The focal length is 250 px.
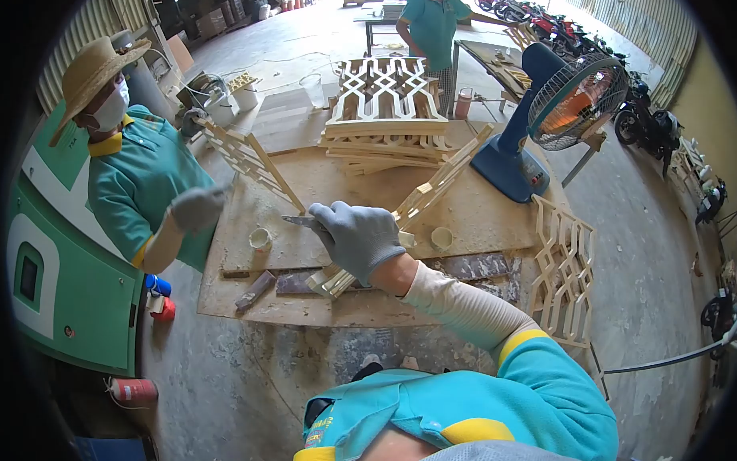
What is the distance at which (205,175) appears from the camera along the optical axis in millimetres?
693

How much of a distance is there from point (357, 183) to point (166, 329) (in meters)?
1.835

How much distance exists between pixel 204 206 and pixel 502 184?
0.828m

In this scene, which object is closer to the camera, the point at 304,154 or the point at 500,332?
the point at 500,332

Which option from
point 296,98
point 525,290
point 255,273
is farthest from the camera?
point 296,98

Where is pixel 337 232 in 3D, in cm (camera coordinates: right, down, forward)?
(-3.7, 0.3, 29.1)

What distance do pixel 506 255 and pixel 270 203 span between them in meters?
0.750

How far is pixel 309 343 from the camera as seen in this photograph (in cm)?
131.3

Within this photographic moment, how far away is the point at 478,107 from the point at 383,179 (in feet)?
6.301

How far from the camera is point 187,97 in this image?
252.1 cm

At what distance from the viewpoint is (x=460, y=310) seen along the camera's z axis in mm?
297

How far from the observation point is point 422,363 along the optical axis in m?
1.200

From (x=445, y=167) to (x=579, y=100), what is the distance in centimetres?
43.0

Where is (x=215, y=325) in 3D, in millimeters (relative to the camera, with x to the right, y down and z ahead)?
(-1067, 645, 1362)

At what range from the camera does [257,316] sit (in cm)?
58.0

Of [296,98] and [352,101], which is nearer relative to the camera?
[352,101]

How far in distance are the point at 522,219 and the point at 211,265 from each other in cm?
100.9

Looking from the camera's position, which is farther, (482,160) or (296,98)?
(296,98)

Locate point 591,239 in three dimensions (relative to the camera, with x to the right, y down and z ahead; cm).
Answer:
(78.1, 2.9, 59.6)

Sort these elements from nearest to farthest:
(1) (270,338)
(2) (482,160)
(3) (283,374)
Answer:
(2) (482,160), (3) (283,374), (1) (270,338)

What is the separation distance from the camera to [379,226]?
0.981 ft

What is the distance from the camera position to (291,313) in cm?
58.4

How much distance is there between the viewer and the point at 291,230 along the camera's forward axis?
707 mm
